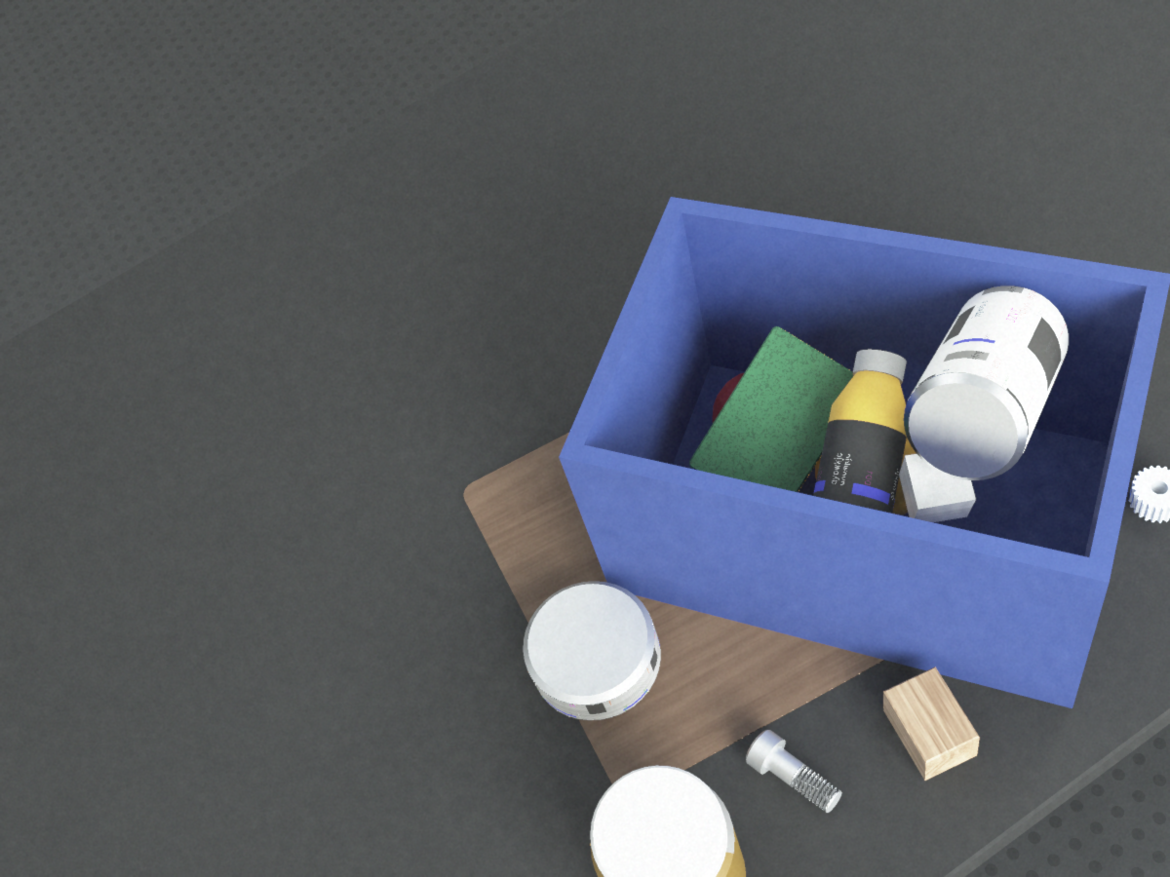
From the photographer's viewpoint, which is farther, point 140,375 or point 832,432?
point 140,375

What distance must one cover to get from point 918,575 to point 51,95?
2329 millimetres

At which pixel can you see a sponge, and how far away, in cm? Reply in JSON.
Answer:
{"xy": [774, 416], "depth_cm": 86.5}

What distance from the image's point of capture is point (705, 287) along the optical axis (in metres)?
0.930

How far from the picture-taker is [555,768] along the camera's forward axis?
0.871 m

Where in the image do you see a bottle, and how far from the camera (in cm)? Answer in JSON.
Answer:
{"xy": [866, 435], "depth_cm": 80.7}

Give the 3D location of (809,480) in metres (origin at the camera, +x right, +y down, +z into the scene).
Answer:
(0.153, 0.029, 0.942)

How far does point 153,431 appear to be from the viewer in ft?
3.540

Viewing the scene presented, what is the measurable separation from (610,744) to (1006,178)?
1.739 ft

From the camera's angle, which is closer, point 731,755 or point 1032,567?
point 1032,567

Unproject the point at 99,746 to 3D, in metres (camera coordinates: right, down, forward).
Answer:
(-0.329, 0.210, 0.939)

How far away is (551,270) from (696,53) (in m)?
0.255

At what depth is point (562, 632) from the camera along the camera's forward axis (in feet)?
2.888

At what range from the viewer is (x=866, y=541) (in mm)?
743

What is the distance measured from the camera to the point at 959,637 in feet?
2.633

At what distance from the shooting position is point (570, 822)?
2.790 feet

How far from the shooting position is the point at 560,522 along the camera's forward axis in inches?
37.99

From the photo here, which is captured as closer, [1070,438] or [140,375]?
[1070,438]

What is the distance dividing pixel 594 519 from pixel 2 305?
181.4 centimetres
